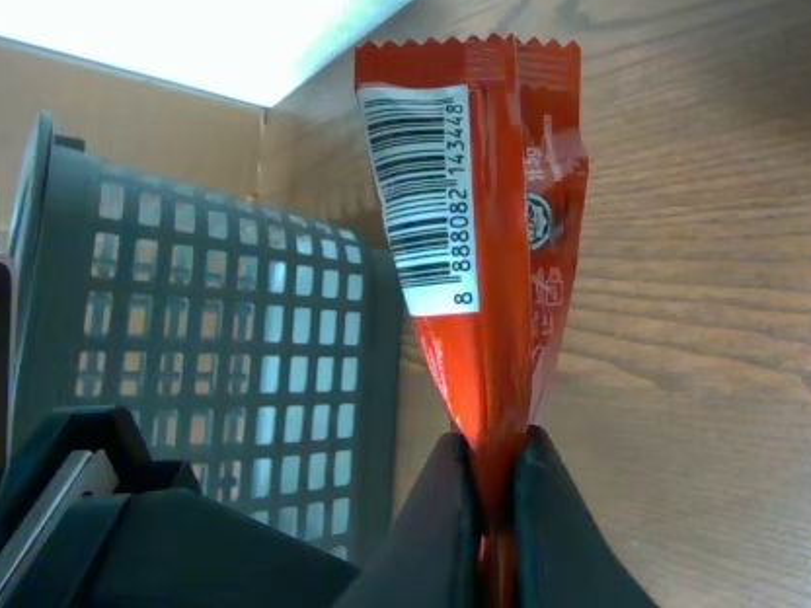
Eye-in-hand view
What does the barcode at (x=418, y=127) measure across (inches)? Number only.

0.5

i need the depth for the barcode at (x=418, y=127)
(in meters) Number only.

0.090

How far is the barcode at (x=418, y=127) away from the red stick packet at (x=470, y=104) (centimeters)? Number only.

0.8

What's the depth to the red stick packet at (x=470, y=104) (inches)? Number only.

3.5

